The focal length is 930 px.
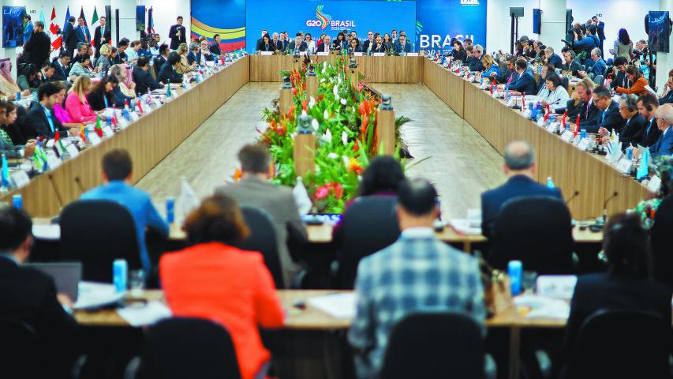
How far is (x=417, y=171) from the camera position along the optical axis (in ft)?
32.0

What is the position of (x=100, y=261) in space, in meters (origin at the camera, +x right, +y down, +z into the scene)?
(-1.05, 0.32, 4.12)

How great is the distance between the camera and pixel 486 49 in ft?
78.3

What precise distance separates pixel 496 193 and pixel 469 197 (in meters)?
4.12

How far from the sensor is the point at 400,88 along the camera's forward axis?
60.1ft

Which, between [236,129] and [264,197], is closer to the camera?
[264,197]

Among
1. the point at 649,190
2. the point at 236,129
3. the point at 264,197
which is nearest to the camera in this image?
the point at 264,197

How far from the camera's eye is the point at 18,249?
310 centimetres

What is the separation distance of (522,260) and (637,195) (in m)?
1.78

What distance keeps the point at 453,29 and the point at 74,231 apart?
813 inches

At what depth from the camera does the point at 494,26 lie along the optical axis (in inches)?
941

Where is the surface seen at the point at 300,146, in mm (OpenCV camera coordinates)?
(-226, -274, 5906)

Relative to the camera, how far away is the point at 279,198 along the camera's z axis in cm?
406

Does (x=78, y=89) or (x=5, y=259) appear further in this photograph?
(x=78, y=89)

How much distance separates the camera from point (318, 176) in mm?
5793

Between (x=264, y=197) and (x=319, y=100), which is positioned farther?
(x=319, y=100)

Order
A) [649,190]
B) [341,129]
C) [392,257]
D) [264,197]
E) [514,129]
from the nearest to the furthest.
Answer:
[392,257] → [264,197] → [649,190] → [341,129] → [514,129]

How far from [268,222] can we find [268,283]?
888 millimetres

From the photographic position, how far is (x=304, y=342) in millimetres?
3906

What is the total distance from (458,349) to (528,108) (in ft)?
25.7

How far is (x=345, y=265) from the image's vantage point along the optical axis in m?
4.22

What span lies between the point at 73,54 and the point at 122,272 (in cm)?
1500

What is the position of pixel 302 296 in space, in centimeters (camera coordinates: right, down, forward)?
(-13, 41, 358)
